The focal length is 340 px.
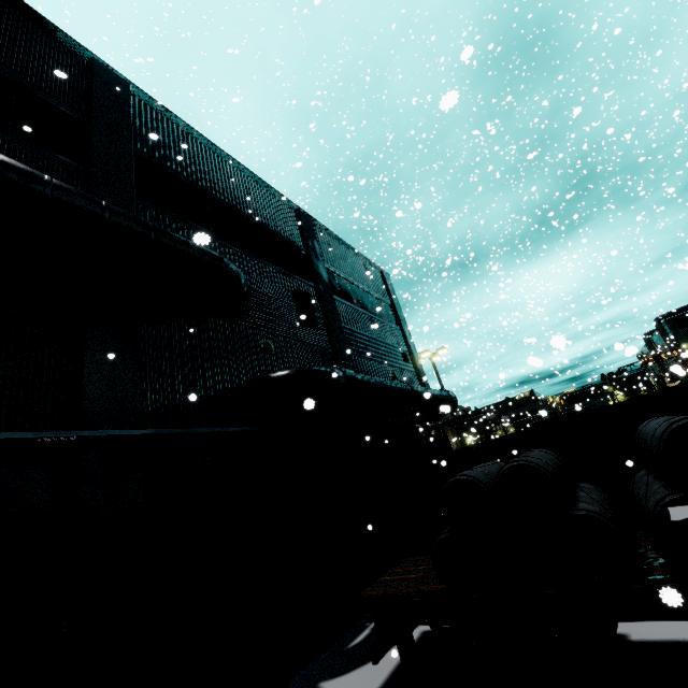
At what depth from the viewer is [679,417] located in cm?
425

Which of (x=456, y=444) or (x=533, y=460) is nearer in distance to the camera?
(x=533, y=460)

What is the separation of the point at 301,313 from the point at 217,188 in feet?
16.2

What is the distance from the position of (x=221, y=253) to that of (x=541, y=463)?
942cm

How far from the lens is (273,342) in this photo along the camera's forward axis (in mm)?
10375

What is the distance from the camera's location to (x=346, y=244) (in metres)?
18.7

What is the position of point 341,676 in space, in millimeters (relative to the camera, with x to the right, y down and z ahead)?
(-50, 6211, 6422)

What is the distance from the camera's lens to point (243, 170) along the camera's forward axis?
13078 millimetres

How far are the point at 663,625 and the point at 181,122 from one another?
16683mm

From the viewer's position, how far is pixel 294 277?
13.0 metres

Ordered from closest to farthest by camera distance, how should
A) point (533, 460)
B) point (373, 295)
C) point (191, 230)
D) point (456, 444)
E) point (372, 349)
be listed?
point (533, 460) < point (191, 230) < point (372, 349) < point (373, 295) < point (456, 444)

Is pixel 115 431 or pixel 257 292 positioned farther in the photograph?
pixel 257 292

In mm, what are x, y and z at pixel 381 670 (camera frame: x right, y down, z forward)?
(676, 5943, 6266)

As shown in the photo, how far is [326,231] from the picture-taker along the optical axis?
17.3 metres

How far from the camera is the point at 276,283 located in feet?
39.0

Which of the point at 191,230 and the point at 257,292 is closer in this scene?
the point at 191,230

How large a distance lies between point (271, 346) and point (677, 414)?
10.6m

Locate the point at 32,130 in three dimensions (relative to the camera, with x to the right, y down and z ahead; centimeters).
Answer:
(-647, -444, 715)

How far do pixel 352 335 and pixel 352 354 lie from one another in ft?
3.45

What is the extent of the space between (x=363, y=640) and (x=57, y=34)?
16075 mm

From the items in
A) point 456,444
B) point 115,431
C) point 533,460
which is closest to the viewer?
point 533,460

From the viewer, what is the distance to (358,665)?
6629 millimetres

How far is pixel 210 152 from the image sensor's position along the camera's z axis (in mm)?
11977
